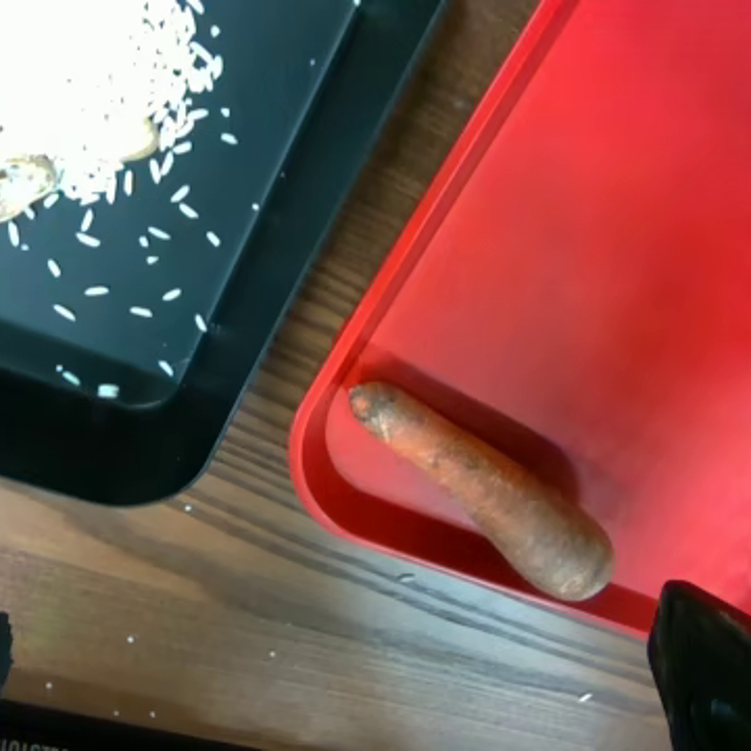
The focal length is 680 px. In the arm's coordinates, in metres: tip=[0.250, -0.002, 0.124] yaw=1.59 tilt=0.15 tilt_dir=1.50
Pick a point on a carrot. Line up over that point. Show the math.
Carrot: pixel (493, 495)
Where the gripper would land: (269, 334)
Offset right in the image ≈ 0.077 m
Offset up in the image ≈ -0.069 m
Image right, in the arm's axes = (cos(yaw), sin(yaw)) = (cos(1.59), sin(1.59)) = (-0.019, 1.000)
Image up, in the arm's axes = (-sin(yaw), cos(yaw)) = (-1.000, -0.019)
Move = offset right × image right + offset up × image up = 0.077 × (-0.019, 1.000) + (-0.069) × (-1.000, -0.019) = (0.068, 0.078) m
New position = tip + move = (0.250, -0.002) + (0.068, 0.078) = (0.318, 0.076) m
Length of the move = √(0.068² + 0.078²) = 0.103 m
Lined up before the move (within 0.02 m)? 0.103 ≥ 0.02, so no
